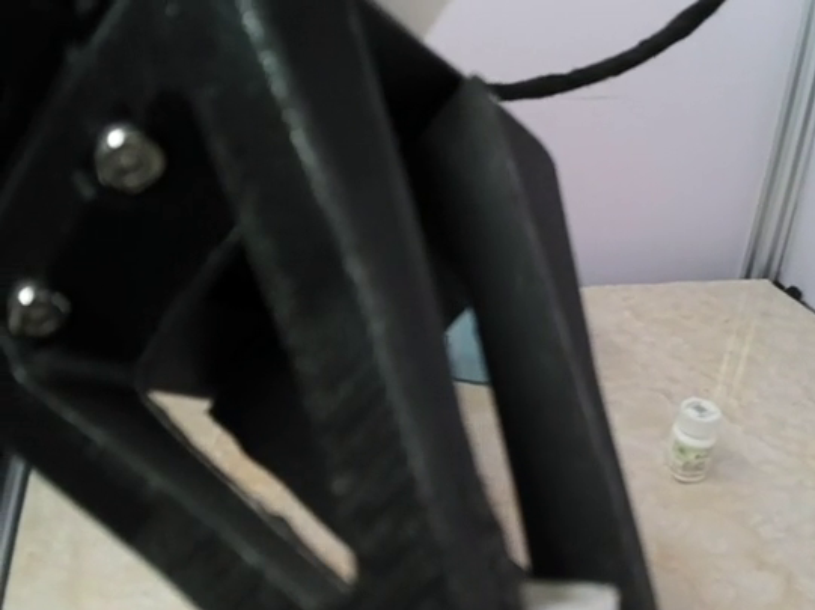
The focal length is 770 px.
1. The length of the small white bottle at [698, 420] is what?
55mm
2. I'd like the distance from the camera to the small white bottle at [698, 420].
465mm
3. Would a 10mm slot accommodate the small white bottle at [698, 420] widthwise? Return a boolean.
False
